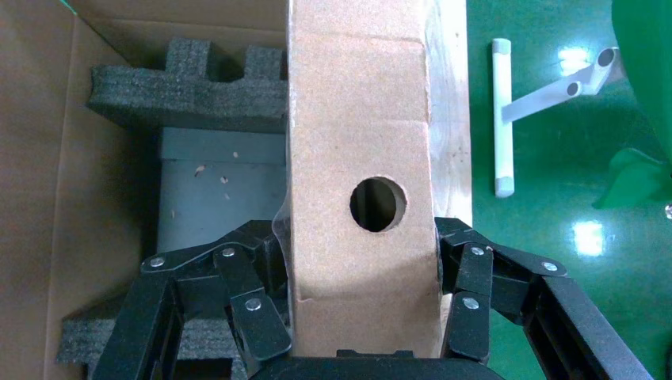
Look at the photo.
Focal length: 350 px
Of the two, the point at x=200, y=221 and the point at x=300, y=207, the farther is the point at x=200, y=221.
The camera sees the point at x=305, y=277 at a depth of 0.115 metres.
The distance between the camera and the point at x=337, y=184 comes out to 0.118 metres.
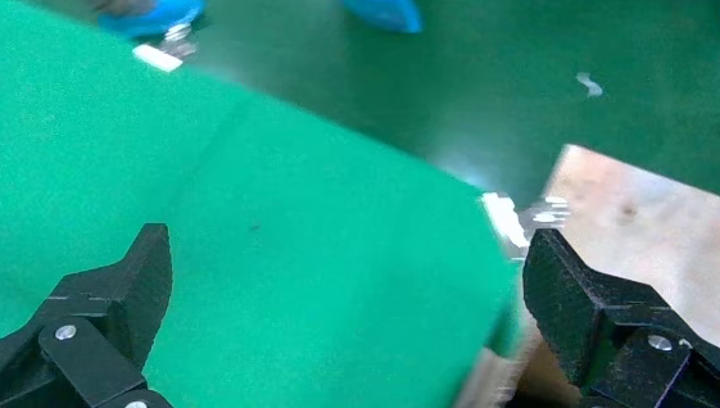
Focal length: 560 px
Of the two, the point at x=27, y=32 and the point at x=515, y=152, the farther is the point at x=515, y=152.
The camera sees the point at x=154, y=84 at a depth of 0.720 metres.
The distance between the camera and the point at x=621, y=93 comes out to 1.519 metres.
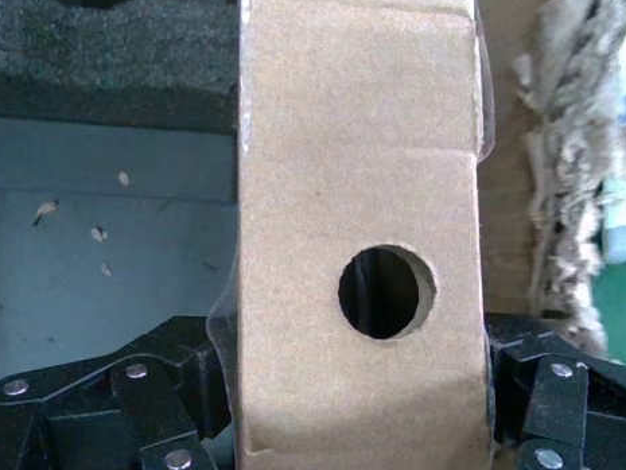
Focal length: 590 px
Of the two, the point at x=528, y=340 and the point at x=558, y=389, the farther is the point at x=528, y=340.
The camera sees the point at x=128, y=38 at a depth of 0.274 metres.
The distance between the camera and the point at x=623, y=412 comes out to 0.106 metres.
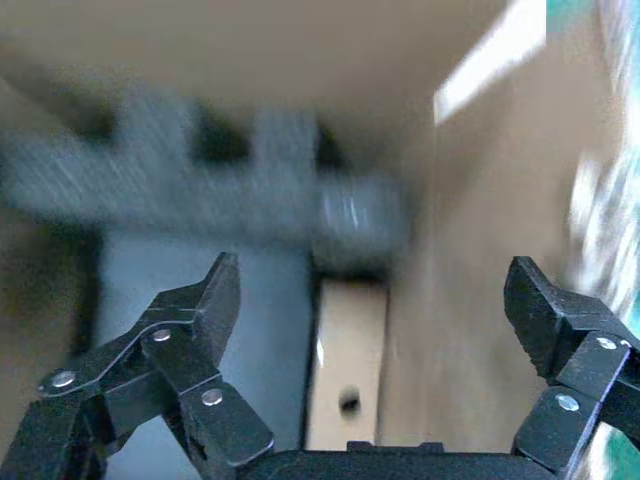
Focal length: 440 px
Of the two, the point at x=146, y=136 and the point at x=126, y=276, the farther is the point at x=126, y=276.
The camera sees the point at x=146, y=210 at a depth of 0.269 metres.
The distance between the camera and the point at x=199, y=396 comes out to 0.085 metres.
